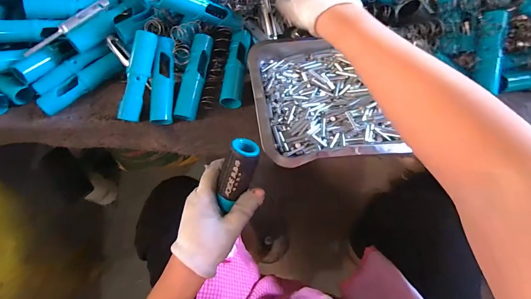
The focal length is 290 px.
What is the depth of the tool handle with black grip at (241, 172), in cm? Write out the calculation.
Endpoints: (249, 139), (222, 214)
Physical size ≈ 8.3 cm
Apparent size = √((249 − 222)² + (214 − 139)²) = 80 px
Depth = focal length × physical size ÷ apparent size = 290 × 8.3 ÷ 80 = 30.1 cm
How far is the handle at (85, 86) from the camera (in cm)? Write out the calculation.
Endpoints: (40, 109), (119, 60)
Physical size ≈ 13.1 cm
Apparent size = √((119 − 40)² + (109 − 60)²) = 93 px
Depth = focal length × physical size ÷ apparent size = 290 × 13.1 ÷ 93 = 40.8 cm
